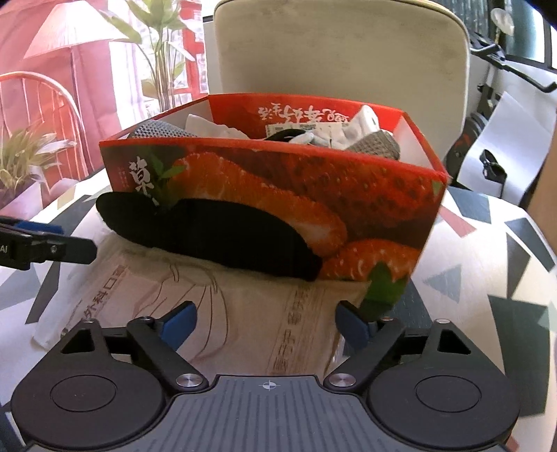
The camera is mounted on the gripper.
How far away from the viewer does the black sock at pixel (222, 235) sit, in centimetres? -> Approximately 19.9 centimetres
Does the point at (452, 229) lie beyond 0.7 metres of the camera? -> No
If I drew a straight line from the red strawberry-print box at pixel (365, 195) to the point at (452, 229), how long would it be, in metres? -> Approximately 0.234 metres
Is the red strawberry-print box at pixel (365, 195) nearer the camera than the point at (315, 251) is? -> Yes
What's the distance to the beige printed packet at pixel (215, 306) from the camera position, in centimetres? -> Approximately 18.1 centimetres
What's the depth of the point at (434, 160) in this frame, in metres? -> Approximately 0.152 metres
